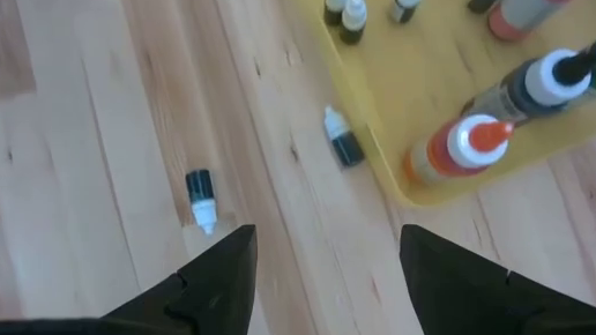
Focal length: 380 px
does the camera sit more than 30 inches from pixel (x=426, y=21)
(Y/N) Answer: N
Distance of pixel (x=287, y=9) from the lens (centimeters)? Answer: about 31.2 centimeters
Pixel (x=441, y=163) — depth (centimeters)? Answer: about 22.3 centimeters
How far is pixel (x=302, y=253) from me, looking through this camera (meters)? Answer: about 0.286 meters
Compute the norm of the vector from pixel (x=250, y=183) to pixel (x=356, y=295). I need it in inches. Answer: about 4.6 inches
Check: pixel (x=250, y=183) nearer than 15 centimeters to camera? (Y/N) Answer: N
